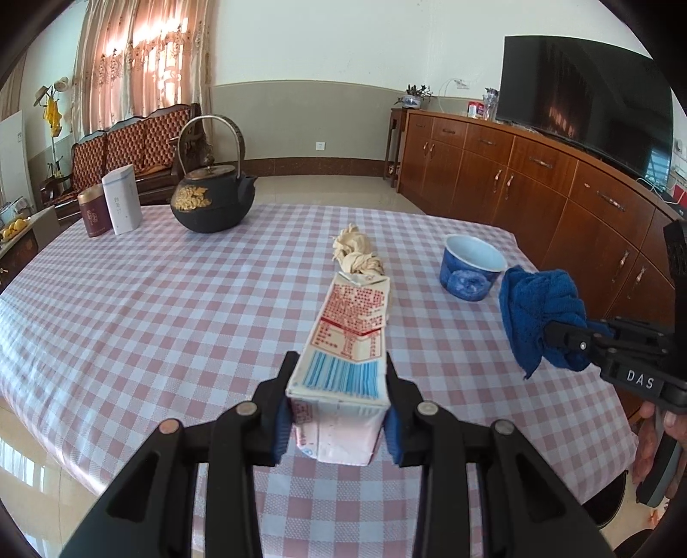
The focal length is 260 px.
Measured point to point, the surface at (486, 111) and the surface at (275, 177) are 76.6 inches apart.
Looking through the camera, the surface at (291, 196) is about 75.2 inches away.
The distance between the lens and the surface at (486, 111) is 49.6 inches.
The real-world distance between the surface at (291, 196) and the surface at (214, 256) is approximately 68.0 inches.
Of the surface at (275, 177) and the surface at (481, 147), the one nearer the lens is the surface at (481, 147).
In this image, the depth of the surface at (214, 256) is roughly 13.2 inches.
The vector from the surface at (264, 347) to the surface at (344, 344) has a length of 5.4 inches.
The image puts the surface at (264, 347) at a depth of 8.7 inches.
